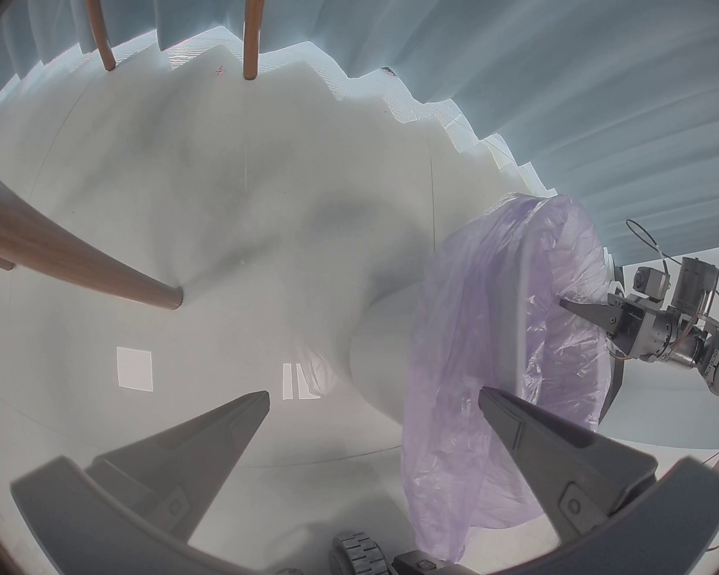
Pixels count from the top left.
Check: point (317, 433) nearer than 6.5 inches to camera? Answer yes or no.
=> No.
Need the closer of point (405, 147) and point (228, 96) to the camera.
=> Point (228, 96).
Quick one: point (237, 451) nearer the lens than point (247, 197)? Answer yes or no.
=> Yes.
